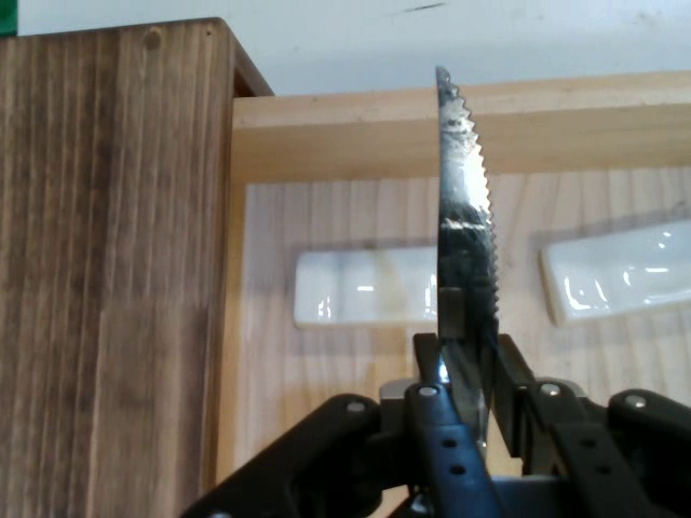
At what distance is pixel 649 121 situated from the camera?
30.1cm

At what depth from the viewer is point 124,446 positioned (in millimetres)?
269

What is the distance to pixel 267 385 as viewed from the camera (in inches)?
14.76

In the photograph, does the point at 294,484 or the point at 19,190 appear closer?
the point at 294,484

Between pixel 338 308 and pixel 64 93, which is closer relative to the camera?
pixel 64 93

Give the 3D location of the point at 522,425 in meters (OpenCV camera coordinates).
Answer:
(0.038, 0.037, 0.143)

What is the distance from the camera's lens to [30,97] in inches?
12.18

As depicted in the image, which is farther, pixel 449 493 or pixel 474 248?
pixel 474 248

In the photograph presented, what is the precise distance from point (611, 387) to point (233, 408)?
206 millimetres

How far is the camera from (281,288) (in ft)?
1.261

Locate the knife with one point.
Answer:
(466,227)

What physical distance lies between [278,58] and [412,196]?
13.5 centimetres

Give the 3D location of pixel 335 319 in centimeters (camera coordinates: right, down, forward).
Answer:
(-0.6, 3.4, 35.3)

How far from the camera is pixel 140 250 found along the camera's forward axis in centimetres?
28.5

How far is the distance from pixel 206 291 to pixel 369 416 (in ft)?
0.524

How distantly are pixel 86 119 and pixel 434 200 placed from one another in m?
0.189

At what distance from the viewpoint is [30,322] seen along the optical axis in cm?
28.8

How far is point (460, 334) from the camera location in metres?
0.170
